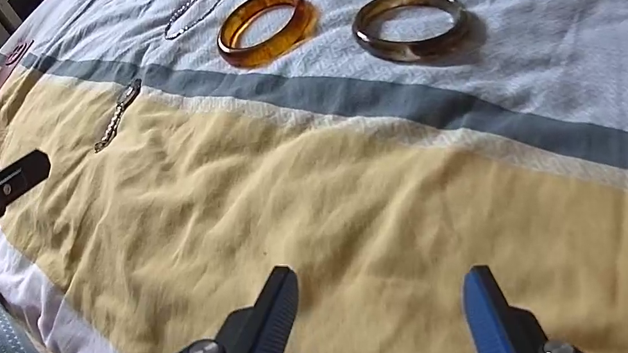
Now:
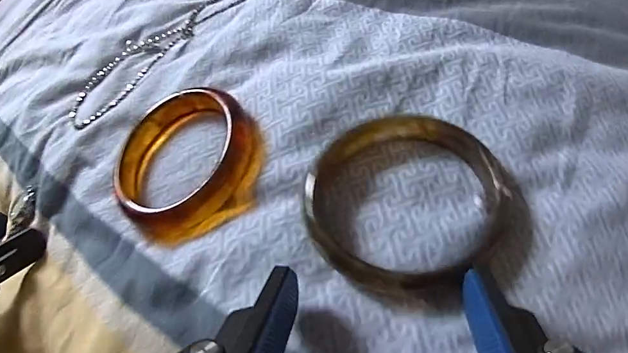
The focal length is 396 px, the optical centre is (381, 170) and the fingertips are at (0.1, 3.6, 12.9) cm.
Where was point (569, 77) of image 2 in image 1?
out of view
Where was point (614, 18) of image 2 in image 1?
out of view
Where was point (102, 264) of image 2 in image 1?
[212, 91]
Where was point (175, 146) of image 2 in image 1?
[257, 24]
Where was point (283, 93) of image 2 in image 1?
out of view
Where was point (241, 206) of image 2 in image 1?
[308, 37]
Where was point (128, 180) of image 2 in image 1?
[227, 44]
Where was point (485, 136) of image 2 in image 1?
out of view
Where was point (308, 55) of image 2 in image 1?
out of view
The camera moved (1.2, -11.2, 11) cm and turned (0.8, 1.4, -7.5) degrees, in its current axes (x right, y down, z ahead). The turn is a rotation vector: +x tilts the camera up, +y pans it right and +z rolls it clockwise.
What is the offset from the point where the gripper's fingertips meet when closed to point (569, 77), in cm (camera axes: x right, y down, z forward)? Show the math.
Match in image 1: out of view, so can't triangulate
Estimated depth: about 17.7 cm
Right of the camera: about 9.3 cm
Down from the camera: about -4.6 cm
From the fingertips = (right, down, depth) - fingertips = (9.3, -4.6, 17.7) - (0.1, 3.6, 12.9) = (9.2, -8.2, 4.8) cm
Between the fingers? no
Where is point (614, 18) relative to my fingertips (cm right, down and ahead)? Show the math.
Match in image 1: out of view, so can't triangulate
Estimated depth: about 20.6 cm
Right of the camera: about 14.8 cm
Down from the camera: about -9.7 cm
From the fingertips = (right, down, depth) - fingertips = (14.8, -9.7, 20.6) - (0.1, 3.6, 12.9) = (14.7, -13.3, 7.7) cm
Between the fingers? no
